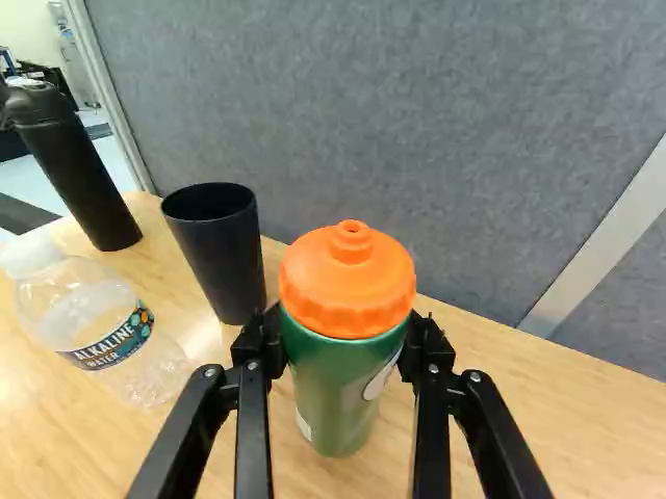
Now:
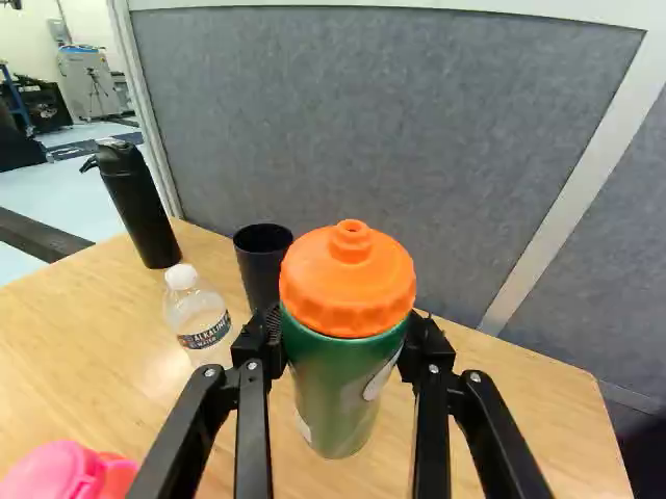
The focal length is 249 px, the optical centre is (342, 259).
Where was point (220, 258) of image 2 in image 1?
hidden
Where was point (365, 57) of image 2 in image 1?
out of view
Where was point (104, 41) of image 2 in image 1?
hidden
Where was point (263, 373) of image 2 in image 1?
on the gripper
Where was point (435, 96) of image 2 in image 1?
out of view
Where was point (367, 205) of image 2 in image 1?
[370, 159]
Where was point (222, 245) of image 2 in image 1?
hidden
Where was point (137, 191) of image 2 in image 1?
[66, 147]
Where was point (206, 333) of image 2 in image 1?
[100, 344]
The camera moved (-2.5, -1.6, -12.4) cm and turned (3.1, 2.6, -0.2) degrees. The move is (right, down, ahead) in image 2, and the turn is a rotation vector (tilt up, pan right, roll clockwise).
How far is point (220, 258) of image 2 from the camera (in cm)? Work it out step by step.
Same point in image 1: hidden, so can't triangulate
Estimated depth ≈ 58.6 cm
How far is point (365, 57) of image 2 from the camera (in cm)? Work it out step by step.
Same point in image 1: out of view, so can't triangulate
Estimated depth ≈ 35.7 cm
